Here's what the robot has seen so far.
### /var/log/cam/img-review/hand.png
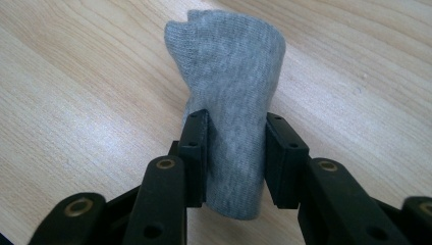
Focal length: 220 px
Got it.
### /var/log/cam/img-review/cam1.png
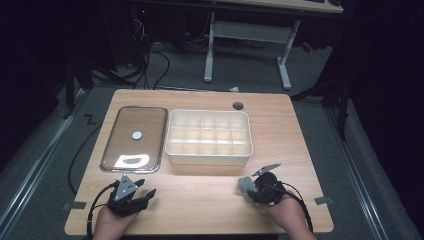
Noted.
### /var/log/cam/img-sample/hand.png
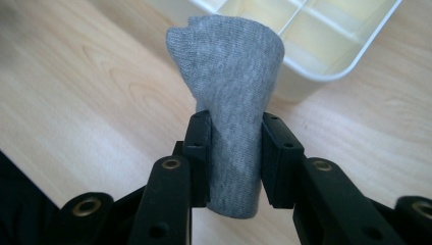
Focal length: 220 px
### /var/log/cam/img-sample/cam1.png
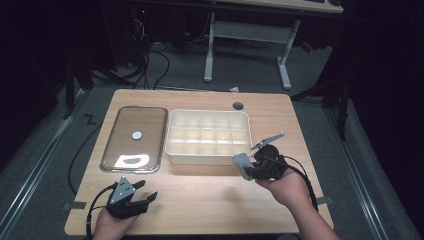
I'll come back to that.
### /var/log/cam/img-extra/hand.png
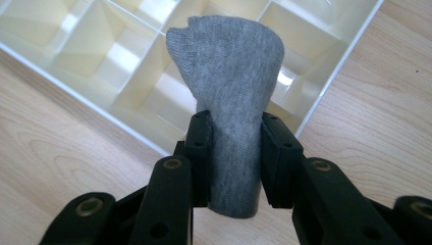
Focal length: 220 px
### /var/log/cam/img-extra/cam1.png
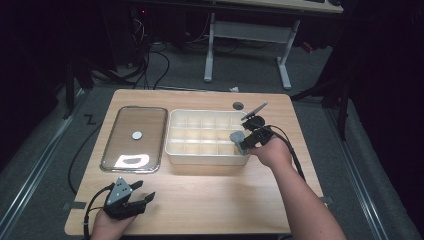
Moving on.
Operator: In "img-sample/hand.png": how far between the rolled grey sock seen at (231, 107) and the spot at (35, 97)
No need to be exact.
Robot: That's roughly 258 millimetres.
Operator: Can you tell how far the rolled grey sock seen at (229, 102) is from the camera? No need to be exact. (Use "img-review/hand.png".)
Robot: The rolled grey sock seen at (229, 102) sits about 90 millimetres away.
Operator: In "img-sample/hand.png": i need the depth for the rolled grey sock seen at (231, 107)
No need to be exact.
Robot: It's about 91 millimetres away.
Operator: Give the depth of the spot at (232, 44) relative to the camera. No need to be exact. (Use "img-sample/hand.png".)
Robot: It's about 90 millimetres away.
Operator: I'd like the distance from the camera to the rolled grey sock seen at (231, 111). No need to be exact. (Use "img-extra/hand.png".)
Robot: It's roughly 91 millimetres from the lens.
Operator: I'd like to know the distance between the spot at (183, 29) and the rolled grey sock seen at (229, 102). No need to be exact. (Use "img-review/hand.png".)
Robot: ~36 millimetres
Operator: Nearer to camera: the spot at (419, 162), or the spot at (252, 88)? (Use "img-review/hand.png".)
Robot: The spot at (252, 88), I think.
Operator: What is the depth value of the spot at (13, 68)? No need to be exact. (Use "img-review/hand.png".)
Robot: About 137 millimetres.
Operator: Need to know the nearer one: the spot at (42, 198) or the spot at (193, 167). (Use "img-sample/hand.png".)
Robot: The spot at (193, 167) is closer.
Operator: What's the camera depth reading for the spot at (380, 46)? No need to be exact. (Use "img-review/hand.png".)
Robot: Somewhere near 127 millimetres.
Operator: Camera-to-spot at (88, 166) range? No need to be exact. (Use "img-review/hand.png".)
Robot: 127 millimetres.
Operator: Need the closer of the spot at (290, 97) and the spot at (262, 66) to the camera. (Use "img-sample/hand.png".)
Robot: The spot at (262, 66) is the nearer one.
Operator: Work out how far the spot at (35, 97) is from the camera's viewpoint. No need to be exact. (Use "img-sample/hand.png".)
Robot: Somewhere near 244 millimetres.
